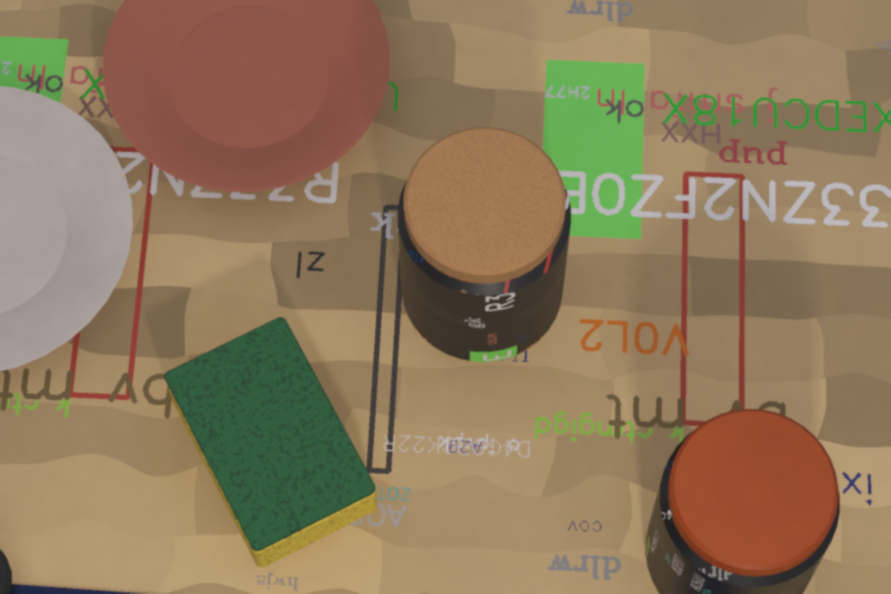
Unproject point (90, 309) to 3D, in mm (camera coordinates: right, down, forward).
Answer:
(-193, 7, 1278)

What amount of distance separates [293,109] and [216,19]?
74mm

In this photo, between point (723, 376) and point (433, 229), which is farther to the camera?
point (723, 376)

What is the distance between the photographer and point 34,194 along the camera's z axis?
131.5 centimetres

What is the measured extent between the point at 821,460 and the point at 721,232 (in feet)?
0.69

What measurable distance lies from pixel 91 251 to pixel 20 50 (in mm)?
140

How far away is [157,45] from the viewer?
134.4cm

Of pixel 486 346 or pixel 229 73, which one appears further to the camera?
pixel 229 73

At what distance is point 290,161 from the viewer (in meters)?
1.31

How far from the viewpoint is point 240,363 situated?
48.85 inches

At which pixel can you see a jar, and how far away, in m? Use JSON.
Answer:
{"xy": [483, 243], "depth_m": 1.174}

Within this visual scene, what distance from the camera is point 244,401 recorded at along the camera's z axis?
1.23 metres

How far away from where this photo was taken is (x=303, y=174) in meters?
1.30

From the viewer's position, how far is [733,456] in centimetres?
113.7

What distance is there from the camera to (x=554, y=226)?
1.18m

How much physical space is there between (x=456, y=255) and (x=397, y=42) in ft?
0.74

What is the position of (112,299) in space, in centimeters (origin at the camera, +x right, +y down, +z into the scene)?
(-18.4, 0.1, 129.6)

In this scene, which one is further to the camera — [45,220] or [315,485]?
[45,220]
